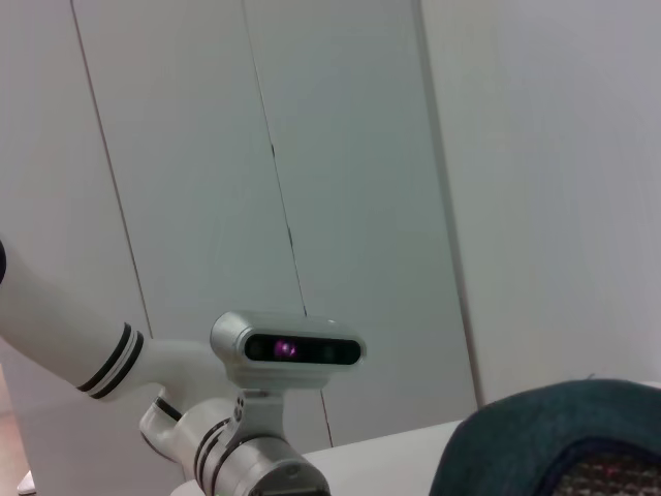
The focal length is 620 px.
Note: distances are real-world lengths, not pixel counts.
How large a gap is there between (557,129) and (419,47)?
614mm

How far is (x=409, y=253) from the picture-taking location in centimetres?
143.4

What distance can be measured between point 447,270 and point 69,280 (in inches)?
34.16

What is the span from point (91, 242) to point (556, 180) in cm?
103.4

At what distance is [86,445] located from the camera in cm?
149.1

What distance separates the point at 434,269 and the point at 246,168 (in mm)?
486

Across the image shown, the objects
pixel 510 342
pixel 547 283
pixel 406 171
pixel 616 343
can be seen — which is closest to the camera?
pixel 616 343

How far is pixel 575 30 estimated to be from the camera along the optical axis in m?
0.742

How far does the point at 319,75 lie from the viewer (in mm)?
1381

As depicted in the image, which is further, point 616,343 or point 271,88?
point 271,88

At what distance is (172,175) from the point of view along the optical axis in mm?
1413

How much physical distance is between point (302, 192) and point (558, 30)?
29.29 inches

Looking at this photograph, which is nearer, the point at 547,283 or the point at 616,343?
the point at 616,343

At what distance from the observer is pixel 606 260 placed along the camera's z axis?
0.783 m

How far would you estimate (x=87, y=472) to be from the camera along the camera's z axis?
150.0cm

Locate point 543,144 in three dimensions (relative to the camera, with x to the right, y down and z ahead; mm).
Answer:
(287, -148, 877)

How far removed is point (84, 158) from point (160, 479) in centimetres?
77.1

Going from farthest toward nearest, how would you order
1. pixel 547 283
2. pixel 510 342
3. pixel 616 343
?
1. pixel 510 342
2. pixel 547 283
3. pixel 616 343

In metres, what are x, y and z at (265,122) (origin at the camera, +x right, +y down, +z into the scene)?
(-0.160, -0.285, 1.396)

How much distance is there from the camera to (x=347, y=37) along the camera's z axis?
1.369 m

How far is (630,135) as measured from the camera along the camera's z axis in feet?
2.247

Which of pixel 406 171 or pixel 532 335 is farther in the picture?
pixel 406 171

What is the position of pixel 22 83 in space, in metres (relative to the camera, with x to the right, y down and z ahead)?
(-0.690, -0.366, 1.382)
